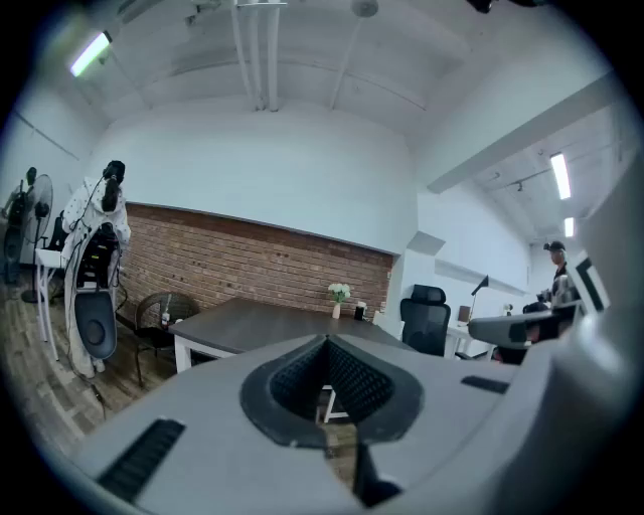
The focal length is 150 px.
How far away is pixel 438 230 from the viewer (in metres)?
1.249

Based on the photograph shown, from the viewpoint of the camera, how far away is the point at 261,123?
4.057ft

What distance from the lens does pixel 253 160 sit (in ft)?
3.903

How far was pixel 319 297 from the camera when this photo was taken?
133.3 cm

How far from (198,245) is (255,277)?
24.69 inches

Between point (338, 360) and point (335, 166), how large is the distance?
1.571 metres

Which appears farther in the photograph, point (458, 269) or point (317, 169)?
point (458, 269)

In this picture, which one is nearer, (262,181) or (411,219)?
(262,181)

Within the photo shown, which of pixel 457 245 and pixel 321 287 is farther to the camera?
pixel 457 245

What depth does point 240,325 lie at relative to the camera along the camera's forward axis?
2.206 ft

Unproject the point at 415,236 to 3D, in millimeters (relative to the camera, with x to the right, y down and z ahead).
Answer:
(819, -187, 1241)

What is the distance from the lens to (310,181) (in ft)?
4.175

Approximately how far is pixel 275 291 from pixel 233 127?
1769 millimetres

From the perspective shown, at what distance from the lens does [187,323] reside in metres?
0.500

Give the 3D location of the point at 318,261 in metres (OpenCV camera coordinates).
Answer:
(-0.049, 0.031, 1.362)

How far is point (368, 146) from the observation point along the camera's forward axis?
1.445m

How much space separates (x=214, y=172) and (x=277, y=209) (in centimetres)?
73.3

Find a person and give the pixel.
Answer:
(554, 274)
